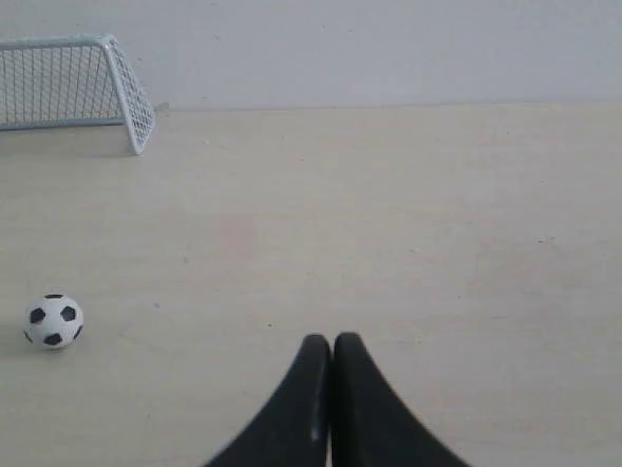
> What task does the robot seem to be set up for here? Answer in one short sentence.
It seems to be set up to move a ball into a small goal.
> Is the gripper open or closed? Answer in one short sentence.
The gripper is closed, or very nearly so.
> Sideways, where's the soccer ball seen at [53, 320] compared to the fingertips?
left 17.5 cm
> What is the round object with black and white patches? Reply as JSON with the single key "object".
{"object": "soccer ball"}
